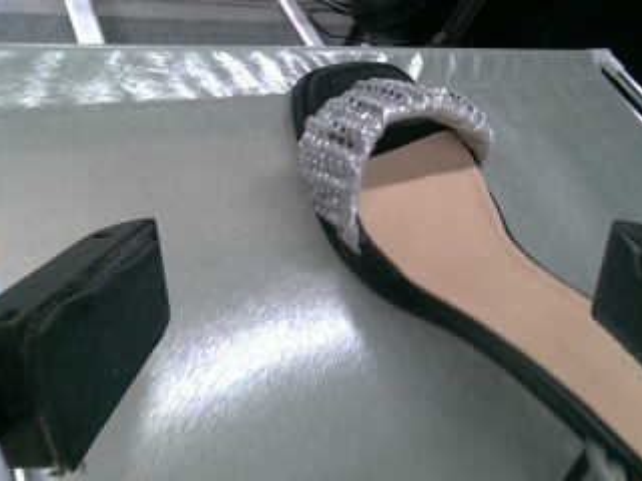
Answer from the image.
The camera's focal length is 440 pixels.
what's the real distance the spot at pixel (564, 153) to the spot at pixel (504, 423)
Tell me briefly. Just about 18.9 cm.
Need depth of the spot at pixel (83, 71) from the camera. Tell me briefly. 15.7 cm, roughly.
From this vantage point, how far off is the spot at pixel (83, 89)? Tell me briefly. Looks like 15.5 cm.
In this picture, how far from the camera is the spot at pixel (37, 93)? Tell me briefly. About 14.8 cm from the camera.
